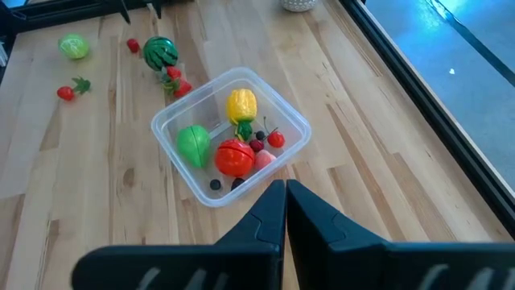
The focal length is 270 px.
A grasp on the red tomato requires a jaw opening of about 5.5 cm.
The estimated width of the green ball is 4.8 cm.
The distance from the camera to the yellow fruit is 39.0 cm.
